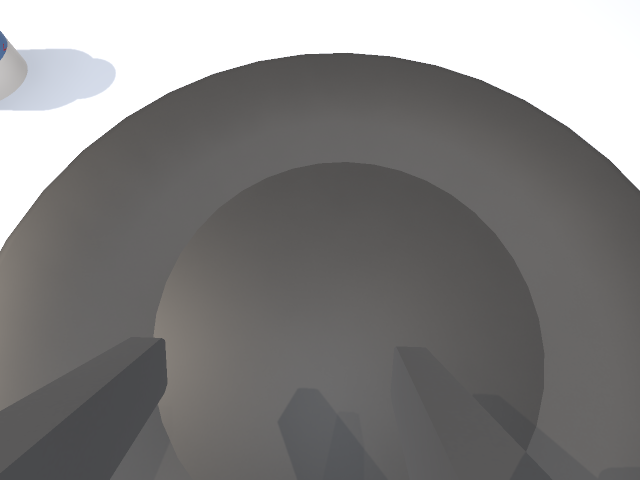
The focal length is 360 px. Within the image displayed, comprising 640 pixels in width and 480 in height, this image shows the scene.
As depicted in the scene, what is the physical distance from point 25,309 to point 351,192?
0.440ft

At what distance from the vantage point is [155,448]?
0.122 m

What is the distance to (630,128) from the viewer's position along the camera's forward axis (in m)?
0.191

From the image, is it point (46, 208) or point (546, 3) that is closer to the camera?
point (46, 208)

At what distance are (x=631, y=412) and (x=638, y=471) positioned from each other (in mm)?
18

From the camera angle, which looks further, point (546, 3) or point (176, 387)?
point (546, 3)

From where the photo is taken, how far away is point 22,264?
0.136 m

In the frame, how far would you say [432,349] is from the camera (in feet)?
0.450

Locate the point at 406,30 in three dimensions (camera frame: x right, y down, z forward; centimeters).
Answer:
(5.5, -13.3, 22.6)

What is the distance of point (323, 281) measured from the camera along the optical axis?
14.9cm

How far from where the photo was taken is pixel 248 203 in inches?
6.53

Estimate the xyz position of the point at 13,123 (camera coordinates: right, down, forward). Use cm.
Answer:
(-16.0, -6.1, 19.2)

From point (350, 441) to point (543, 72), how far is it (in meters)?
0.225

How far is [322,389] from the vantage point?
0.431 feet

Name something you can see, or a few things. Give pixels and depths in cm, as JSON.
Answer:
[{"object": "plate", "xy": [354, 262], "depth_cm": 15.3}]

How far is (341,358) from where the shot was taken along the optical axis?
5.35 inches
